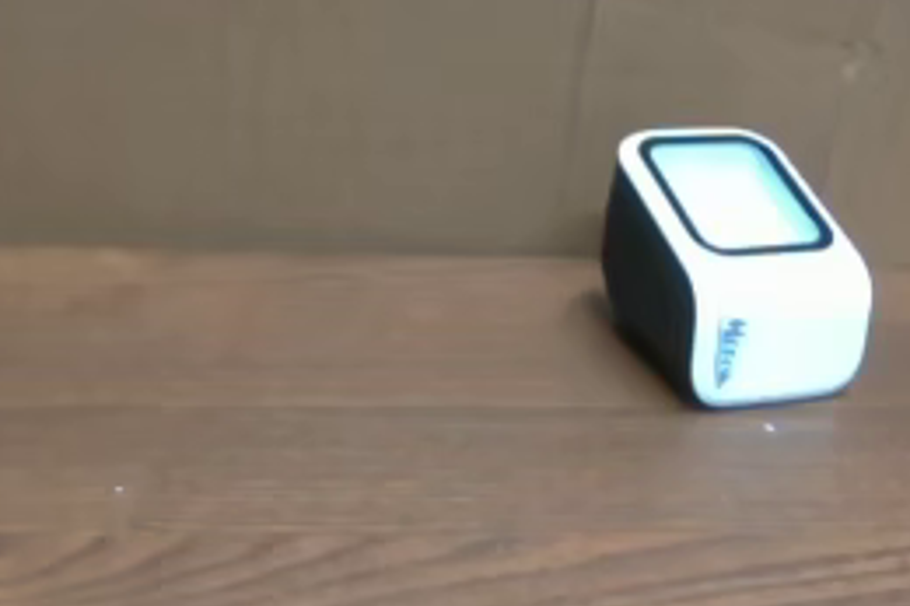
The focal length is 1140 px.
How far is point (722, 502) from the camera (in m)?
0.436
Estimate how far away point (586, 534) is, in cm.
41.3
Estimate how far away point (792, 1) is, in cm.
58.7
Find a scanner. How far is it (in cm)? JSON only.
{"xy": [743, 267], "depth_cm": 48.5}
